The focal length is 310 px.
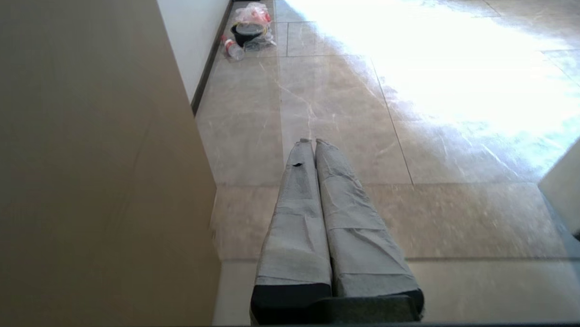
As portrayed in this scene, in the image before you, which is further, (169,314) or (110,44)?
(169,314)

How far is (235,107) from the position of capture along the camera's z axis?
4.156 feet

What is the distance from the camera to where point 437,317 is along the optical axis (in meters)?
0.704

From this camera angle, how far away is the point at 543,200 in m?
0.907

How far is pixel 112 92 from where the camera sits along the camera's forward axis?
362 mm

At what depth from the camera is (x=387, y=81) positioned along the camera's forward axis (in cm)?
136.2

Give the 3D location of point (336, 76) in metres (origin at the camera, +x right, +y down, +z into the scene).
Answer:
(0.210, -0.389, 1.407)

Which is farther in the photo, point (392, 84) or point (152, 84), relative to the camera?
point (392, 84)

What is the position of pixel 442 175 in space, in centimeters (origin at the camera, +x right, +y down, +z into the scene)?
(48.0, 3.9, 98.3)

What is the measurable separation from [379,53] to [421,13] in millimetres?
590

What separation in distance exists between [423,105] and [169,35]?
972 mm

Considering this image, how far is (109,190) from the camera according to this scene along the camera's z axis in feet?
1.135

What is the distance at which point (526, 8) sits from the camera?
1.858 meters

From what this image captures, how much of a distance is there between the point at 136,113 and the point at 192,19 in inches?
39.37

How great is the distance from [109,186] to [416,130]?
40.98 inches

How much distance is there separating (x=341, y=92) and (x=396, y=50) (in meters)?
0.477

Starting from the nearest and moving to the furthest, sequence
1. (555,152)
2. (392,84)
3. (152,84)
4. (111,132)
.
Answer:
1. (111,132)
2. (152,84)
3. (555,152)
4. (392,84)

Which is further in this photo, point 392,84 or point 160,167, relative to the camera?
point 392,84

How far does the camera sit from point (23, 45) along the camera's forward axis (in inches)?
9.51

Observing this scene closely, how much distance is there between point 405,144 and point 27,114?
1045 millimetres

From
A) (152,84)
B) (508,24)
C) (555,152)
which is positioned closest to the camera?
(152,84)

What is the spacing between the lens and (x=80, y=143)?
0.301 meters

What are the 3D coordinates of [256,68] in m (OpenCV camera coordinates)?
(-0.157, -0.450, 1.475)
